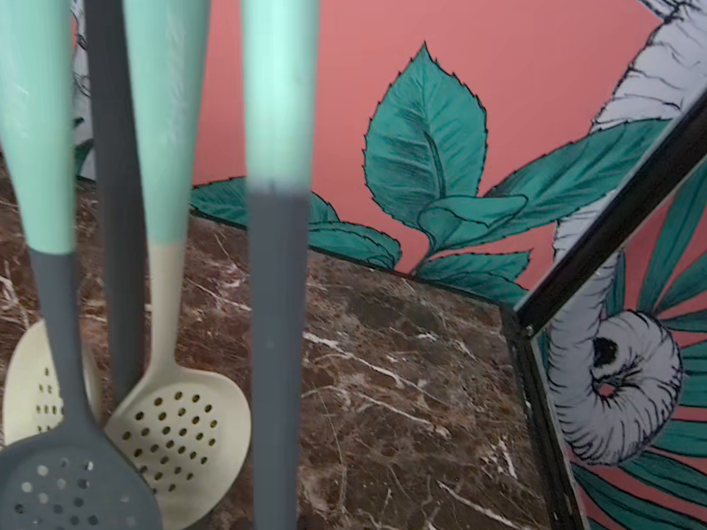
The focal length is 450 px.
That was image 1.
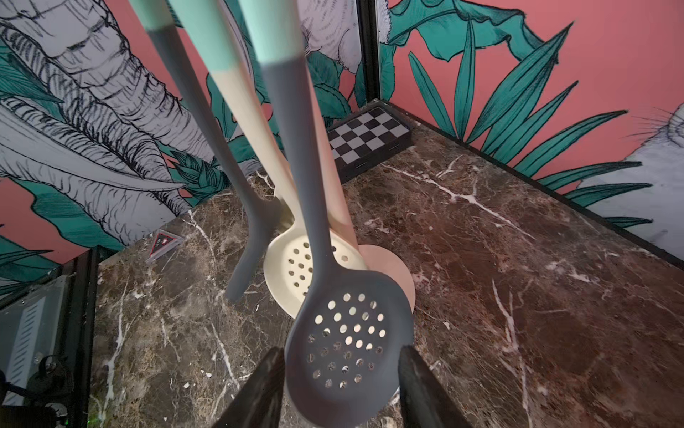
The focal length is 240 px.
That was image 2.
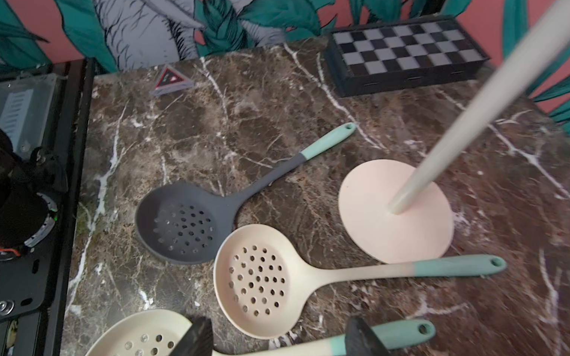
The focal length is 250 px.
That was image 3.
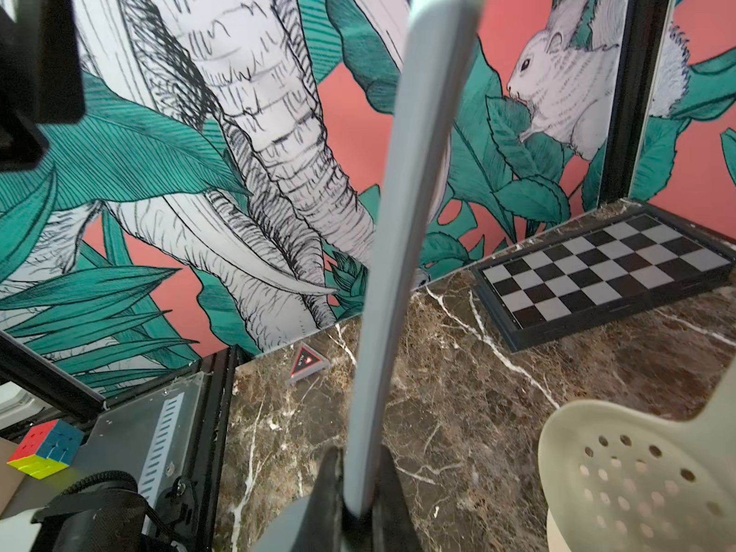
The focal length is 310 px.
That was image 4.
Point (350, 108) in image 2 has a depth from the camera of 25.9 in.
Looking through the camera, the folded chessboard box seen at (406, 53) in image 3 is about 16.8 in away.
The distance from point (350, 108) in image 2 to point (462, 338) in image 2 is 22.5 in.
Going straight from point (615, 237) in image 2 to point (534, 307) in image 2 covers 6.1 in.
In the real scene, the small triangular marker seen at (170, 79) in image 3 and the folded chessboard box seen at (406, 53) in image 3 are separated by 15.6 in, point to point.
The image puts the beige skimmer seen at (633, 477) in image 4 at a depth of 6.3 in.
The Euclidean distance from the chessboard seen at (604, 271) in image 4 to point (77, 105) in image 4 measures 19.1 in.
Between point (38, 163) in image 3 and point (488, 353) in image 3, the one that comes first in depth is point (488, 353) in image 3.
